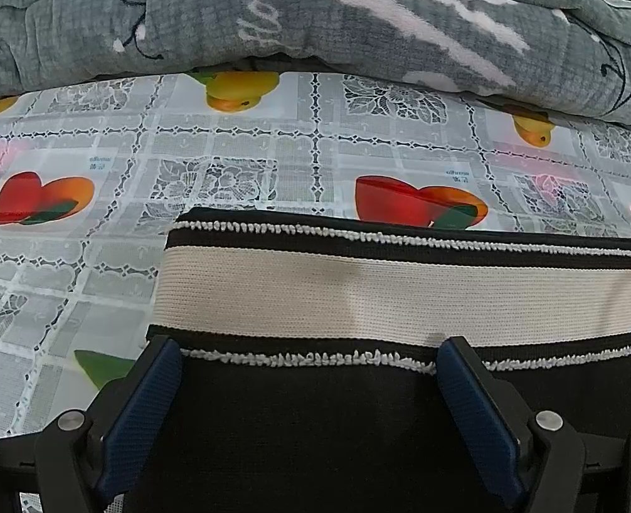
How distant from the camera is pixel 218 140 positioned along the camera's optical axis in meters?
0.239

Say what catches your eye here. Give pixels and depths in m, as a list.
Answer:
- bed (0, 256): 0.166 m

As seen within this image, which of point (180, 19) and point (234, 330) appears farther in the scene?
point (180, 19)

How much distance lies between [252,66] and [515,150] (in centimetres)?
21.5

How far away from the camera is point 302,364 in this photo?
110 millimetres

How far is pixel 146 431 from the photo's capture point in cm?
8.2

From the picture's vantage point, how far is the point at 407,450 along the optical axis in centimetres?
9.8

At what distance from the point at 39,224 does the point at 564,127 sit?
0.415 m

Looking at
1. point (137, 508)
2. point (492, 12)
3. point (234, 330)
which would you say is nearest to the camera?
point (137, 508)

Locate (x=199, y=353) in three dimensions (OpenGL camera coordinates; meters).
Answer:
(-0.035, -0.029, -0.110)

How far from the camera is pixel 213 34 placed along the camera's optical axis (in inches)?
9.79

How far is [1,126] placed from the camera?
234 mm

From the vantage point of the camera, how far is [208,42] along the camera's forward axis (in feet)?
0.834

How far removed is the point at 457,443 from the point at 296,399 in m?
0.049

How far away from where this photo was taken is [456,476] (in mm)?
93

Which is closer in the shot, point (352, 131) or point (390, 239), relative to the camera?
point (390, 239)

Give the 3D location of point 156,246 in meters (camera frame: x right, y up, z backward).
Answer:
(-0.080, 0.005, -0.184)

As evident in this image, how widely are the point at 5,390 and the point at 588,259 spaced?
0.242 meters
